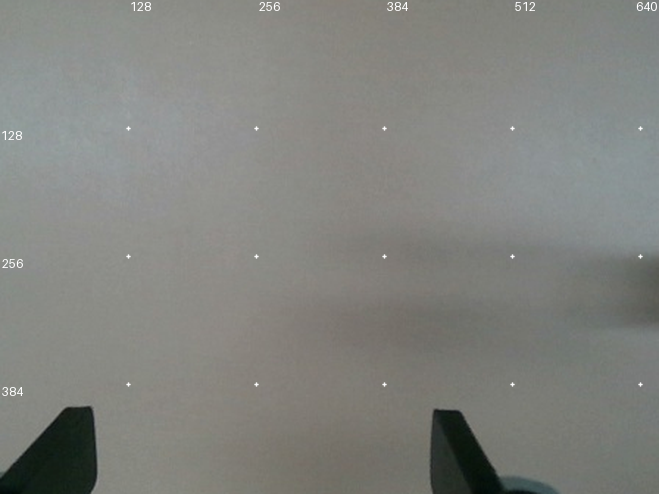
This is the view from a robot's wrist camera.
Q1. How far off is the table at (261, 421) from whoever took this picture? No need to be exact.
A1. 63 centimetres

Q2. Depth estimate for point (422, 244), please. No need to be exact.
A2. 63 centimetres

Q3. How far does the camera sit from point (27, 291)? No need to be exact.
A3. 59 centimetres

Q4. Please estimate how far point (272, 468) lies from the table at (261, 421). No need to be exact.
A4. 6 centimetres

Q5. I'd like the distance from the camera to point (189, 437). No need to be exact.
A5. 63 centimetres

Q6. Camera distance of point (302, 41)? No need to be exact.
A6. 58 centimetres

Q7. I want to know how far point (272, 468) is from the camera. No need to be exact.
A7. 64 centimetres

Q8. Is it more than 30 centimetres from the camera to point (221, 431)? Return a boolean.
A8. True

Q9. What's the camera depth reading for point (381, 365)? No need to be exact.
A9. 64 centimetres

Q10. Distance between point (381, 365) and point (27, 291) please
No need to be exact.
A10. 39 centimetres

